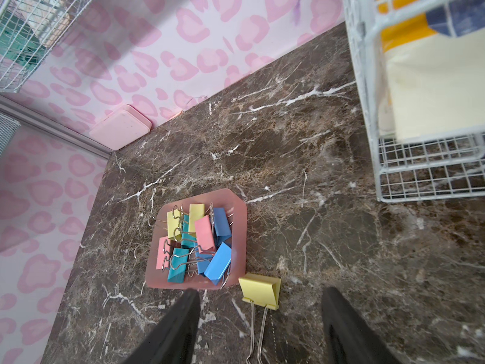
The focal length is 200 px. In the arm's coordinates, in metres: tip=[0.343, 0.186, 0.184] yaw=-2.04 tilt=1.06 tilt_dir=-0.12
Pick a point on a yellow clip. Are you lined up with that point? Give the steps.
Yellow clip: at (259, 294)
Going straight down, the gripper lands at: (341, 301)
Error right in the picture ≈ -0.094 m
Error up in the picture ≈ 0.007 m
Picture right, in the arm's axes = (cos(yaw), sin(yaw)) = (cos(-2.04), sin(-2.04)) = (-0.452, -0.892)
Picture up, in the arm's axes = (-sin(yaw), cos(yaw)) = (0.892, -0.452)
Move = error right · picture right + error up · picture up = -0.094 · (-0.452, -0.892) + 0.007 · (0.892, -0.452) = (0.049, 0.081) m
Target = tip + move = (0.343, 0.186) + (0.049, 0.081) = (0.392, 0.267) m
Distance to move = √(0.049² + 0.081²) = 0.095 m
Lined up (within 0.02 m)? 0.095 ≥ 0.02, so no
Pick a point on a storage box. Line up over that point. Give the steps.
Storage box: at (238, 221)
Going straight down, the gripper lands at: (341, 301)
Error right in the picture ≈ -0.121 m
Error up in the picture ≈ 0.097 m
Picture right, in the arm's axes = (cos(yaw), sin(yaw)) = (cos(-2.04), sin(-2.04)) = (-0.452, -0.892)
Picture up, in the arm's axes = (-sin(yaw), cos(yaw)) = (0.892, -0.452)
Move = error right · picture right + error up · picture up = -0.121 · (-0.452, -0.892) + 0.097 · (0.892, -0.452) = (0.141, 0.064) m
Target = tip + move = (0.343, 0.186) + (0.141, 0.064) = (0.484, 0.250) m
Distance to move = √(0.141² + 0.064²) = 0.155 m
Lined up before the move (within 0.02 m)? 0.155 ≥ 0.02, so no
